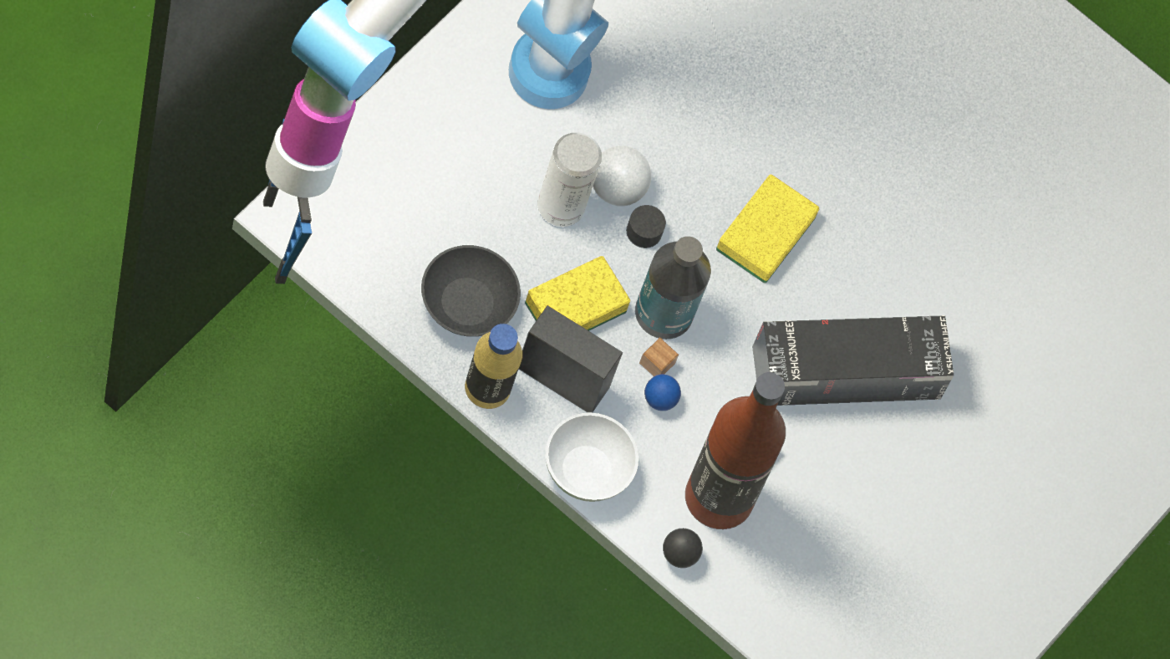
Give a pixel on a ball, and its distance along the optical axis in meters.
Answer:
(623, 176), 4.988 meters

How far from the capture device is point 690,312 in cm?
493.5

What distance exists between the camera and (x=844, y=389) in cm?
494.8

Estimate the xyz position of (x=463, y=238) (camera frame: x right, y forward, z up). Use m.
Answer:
(-0.133, 4.999, 0.099)

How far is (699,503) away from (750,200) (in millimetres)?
375

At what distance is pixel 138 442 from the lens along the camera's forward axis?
5.612m

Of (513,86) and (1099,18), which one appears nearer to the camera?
(513,86)

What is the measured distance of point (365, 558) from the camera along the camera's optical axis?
18.351 ft

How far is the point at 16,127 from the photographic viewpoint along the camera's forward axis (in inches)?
226.89

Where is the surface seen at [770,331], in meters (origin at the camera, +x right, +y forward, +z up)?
(0.201, 4.931, -0.002)

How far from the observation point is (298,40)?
4.407m

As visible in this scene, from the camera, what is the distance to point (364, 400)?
5680 mm

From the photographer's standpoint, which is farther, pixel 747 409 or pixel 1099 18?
pixel 1099 18

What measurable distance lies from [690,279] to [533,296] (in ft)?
0.608

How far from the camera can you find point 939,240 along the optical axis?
5.084m

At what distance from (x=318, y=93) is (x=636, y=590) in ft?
4.421

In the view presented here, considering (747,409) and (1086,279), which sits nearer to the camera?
(747,409)

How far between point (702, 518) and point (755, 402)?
26.5 centimetres
